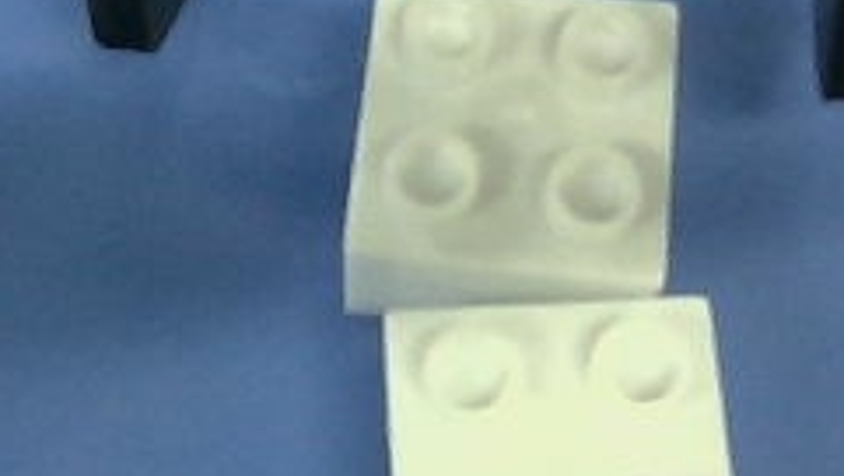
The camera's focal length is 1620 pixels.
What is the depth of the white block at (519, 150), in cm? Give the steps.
Real size ≈ 3.1 cm
Edge pixels: (359, 142), (671, 158)
Size in the image = √((671 − 359)² + (158 − 142)²) = 312 px
Distance from the camera = focal length × real size / size in the image = 1620 × 3.1 / 312 = 16.1 cm
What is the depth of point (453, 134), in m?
0.161
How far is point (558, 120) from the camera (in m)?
0.161
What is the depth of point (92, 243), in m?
0.179
